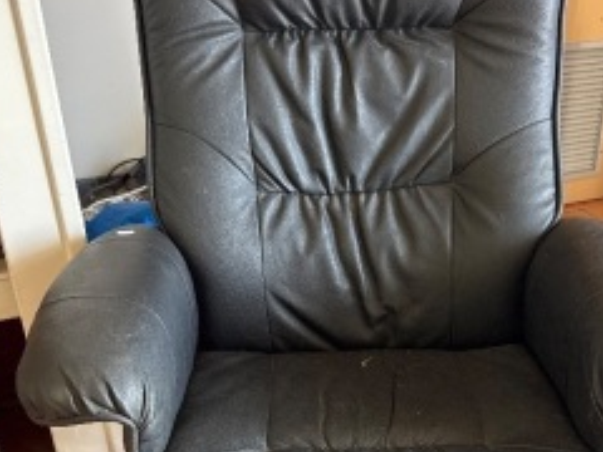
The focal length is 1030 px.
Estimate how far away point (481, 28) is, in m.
1.26
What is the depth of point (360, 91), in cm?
127.6
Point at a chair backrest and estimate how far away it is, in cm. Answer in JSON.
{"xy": [350, 91], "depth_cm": 127.6}
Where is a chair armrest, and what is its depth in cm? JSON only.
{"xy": [114, 342], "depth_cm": 100.1}
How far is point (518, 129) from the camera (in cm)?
127.6
